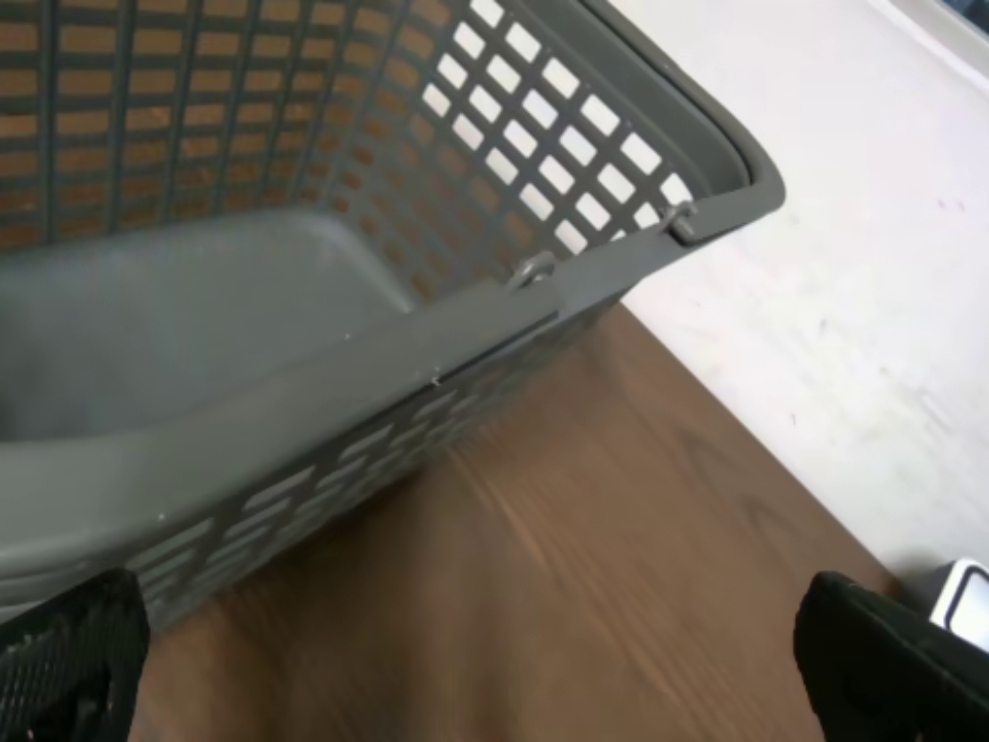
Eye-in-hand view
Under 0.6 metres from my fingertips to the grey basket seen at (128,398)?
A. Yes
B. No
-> A.
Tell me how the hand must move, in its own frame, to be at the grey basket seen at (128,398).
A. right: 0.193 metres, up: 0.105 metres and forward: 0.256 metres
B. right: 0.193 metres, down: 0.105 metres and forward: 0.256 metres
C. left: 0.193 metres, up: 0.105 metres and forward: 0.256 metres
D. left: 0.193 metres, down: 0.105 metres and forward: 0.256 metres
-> D.
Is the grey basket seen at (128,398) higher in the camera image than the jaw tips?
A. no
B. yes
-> B.
